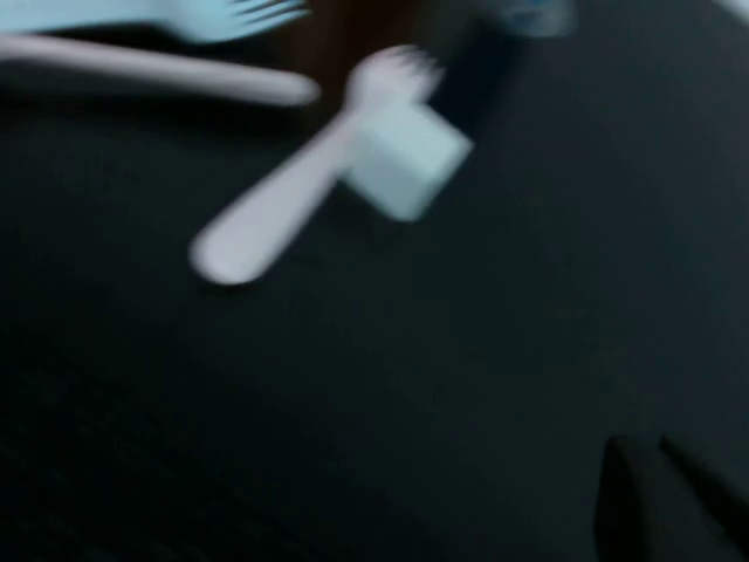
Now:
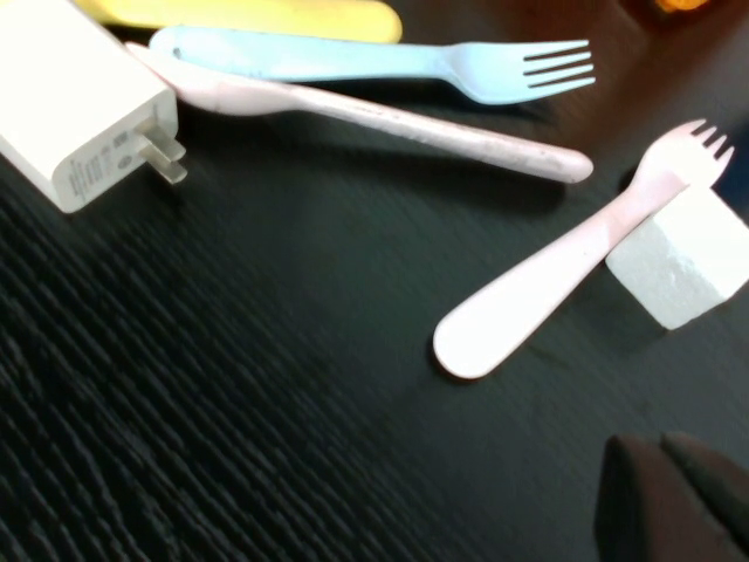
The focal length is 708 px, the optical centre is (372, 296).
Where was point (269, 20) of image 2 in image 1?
out of view
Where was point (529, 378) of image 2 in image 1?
[295, 276]
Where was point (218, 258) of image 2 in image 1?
out of view
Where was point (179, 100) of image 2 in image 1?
out of view
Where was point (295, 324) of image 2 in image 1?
[60, 257]
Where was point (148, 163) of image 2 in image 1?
out of view
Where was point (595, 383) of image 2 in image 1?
[353, 272]
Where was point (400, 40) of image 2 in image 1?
out of view
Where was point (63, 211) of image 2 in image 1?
out of view
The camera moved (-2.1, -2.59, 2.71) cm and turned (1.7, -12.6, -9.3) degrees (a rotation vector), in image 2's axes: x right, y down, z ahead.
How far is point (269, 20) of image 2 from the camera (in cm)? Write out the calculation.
In image 1: out of view, so can't triangulate
Depth ~ 25.8 cm
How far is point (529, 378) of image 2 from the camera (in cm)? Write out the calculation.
In image 1: (295, 276)
Lens distortion: small
Without the rotation = (295, 276) rotated by (-1.7, 12.6, 9.3) degrees = (453, 297)
Parallax in y = 297 - 378 = -81 px
Pixels from centre = 297 - 296 = 1 px
Depth = (focal length * move down - pixels from centre * move ahead) / parallax = (708 * (-2.59) - 1 * 2.71) / (-81) = (-1833.72 - 2.71) / (-81) = -1836.43 / (-81) = 22.7 cm
